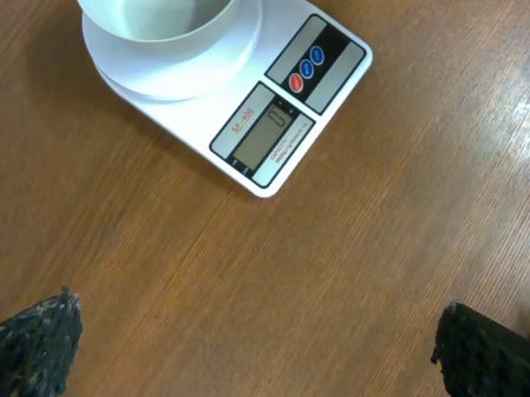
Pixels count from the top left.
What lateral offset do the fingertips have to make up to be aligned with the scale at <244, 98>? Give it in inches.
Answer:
0.6 in to the left
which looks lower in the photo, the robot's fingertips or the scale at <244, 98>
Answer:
the robot's fingertips
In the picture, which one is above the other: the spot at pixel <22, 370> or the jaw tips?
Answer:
the jaw tips
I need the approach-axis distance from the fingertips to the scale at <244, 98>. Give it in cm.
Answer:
around 23.1 cm
